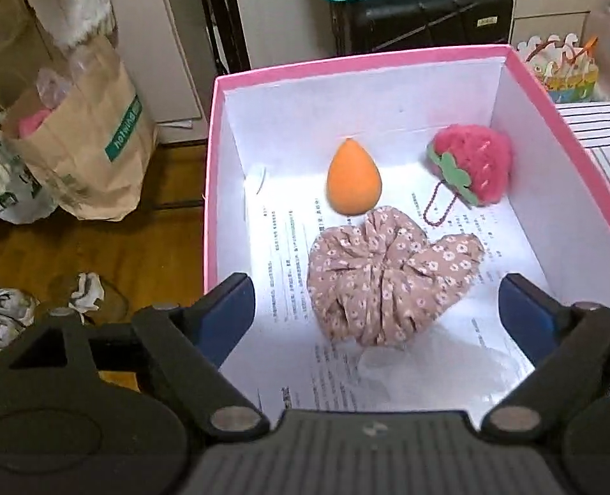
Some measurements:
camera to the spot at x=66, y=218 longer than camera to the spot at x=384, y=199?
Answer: yes
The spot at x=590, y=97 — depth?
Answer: 1145 millimetres
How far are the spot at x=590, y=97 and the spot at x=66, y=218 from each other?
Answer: 1566 millimetres
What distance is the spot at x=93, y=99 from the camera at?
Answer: 904 millimetres
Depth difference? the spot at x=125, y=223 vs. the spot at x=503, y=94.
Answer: 938 millimetres
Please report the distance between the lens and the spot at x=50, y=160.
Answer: 871 millimetres
